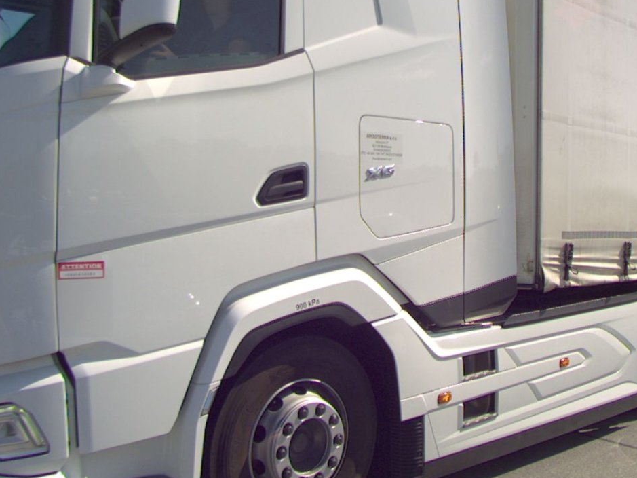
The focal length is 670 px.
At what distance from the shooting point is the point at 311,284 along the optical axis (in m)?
3.23

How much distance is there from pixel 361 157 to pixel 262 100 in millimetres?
634

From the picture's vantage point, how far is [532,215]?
4.28 meters

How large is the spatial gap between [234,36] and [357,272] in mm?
1288

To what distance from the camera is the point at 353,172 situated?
335cm

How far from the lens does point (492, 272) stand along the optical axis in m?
4.06

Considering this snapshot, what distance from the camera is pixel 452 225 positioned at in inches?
150

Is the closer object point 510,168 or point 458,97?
point 458,97

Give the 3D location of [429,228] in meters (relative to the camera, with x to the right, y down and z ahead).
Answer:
(0.62, -0.06, 3.71)

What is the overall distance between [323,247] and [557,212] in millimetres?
1998

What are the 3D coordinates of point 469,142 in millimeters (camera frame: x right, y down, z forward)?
(889, -543, 3913)

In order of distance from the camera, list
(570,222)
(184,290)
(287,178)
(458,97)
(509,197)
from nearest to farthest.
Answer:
(184,290)
(287,178)
(458,97)
(509,197)
(570,222)

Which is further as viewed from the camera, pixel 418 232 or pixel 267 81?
pixel 418 232

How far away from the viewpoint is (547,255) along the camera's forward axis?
448 cm

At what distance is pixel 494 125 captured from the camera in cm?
405

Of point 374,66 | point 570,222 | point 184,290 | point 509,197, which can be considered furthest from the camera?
point 570,222

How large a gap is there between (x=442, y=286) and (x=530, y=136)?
1.24m

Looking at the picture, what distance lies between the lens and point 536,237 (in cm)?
431

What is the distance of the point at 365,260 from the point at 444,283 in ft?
2.32

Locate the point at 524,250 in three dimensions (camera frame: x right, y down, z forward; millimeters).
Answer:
(1317, 70, 4250)

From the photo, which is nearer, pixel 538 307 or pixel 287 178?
pixel 287 178

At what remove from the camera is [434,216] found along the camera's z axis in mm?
3722

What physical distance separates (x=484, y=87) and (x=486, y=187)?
57 centimetres
